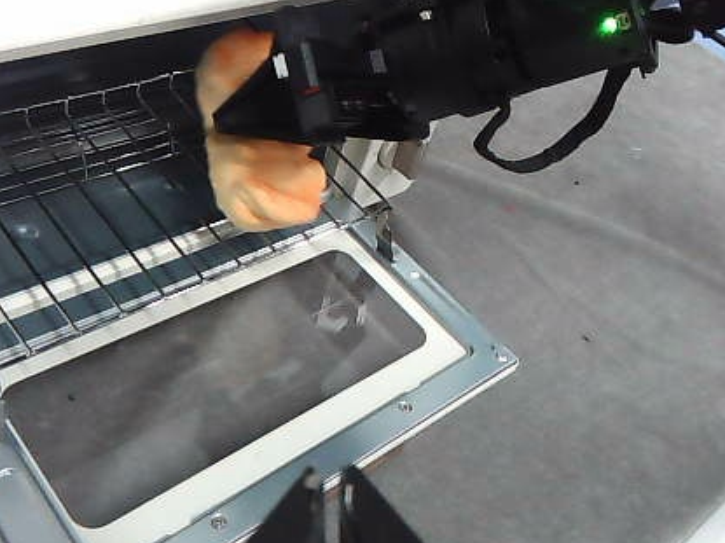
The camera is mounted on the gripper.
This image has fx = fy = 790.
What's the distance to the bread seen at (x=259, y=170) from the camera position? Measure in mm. Roughly 397 millimeters from the viewpoint.
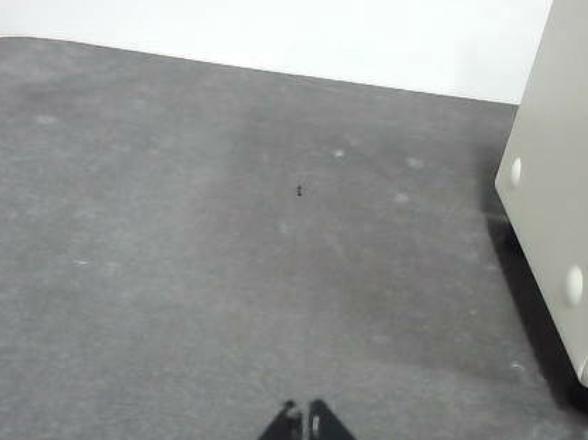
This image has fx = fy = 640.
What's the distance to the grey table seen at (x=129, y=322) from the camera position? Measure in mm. Roughly 322 millimeters from the viewpoint.
